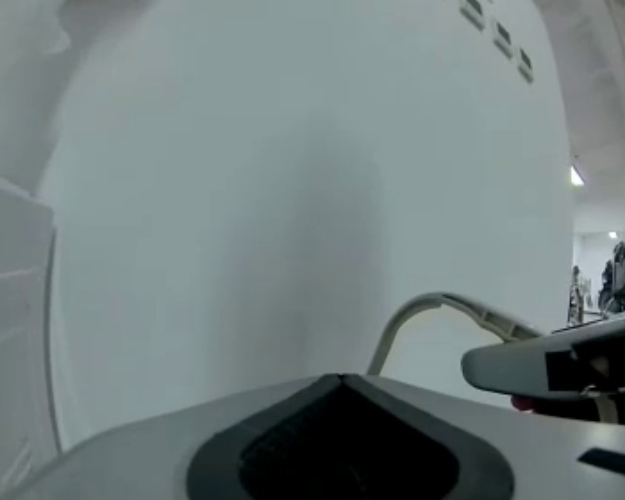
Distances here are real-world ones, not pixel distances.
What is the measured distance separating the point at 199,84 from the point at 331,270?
0.771 feet

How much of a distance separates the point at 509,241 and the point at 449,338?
26.0 cm

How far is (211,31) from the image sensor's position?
231 mm

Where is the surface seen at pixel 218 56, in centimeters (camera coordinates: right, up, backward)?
(-10.0, 19.9, -23.7)

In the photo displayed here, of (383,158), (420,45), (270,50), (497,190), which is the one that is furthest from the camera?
(497,190)

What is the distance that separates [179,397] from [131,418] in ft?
0.173

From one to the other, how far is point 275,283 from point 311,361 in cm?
9.7

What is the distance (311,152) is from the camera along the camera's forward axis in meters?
0.282

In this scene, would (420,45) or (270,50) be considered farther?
(420,45)

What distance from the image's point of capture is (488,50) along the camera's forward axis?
0.457 m

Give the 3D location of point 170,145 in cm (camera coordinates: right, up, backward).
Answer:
(-13.0, 9.4, -22.3)

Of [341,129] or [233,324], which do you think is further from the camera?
[341,129]

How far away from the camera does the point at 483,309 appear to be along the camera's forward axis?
162mm

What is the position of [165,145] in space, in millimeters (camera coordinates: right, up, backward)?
(-135, 94, -222)

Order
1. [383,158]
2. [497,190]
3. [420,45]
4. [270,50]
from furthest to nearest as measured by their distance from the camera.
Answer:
[497,190], [420,45], [383,158], [270,50]

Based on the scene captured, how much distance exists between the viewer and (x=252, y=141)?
0.256 m

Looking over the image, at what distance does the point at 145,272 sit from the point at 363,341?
0.243 metres

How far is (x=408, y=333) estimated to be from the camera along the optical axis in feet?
1.088

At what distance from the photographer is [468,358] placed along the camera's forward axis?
0.462ft

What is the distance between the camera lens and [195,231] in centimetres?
23.5

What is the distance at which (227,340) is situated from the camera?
0.246m

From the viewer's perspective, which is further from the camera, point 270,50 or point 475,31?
point 475,31

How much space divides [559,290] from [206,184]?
934 millimetres
